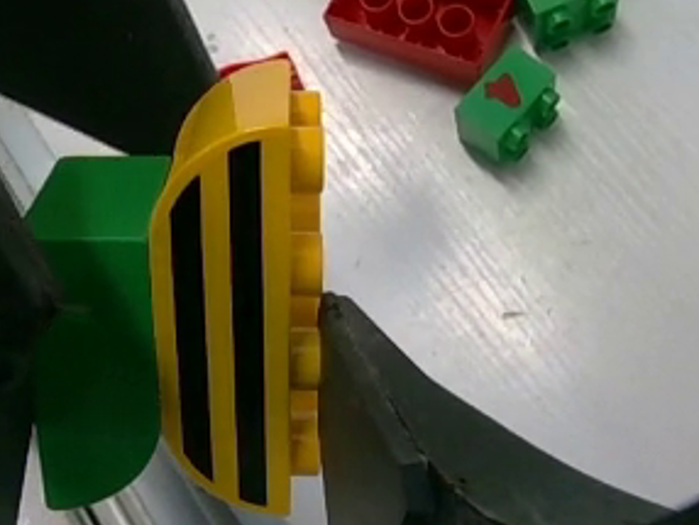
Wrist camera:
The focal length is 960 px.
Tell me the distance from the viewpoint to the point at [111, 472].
141 mm
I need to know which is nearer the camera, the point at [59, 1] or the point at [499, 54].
The point at [59, 1]
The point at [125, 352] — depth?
134 mm
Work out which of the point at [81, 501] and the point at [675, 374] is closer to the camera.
The point at [81, 501]
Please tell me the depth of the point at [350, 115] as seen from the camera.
377 mm
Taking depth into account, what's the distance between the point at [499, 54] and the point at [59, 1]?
230 mm
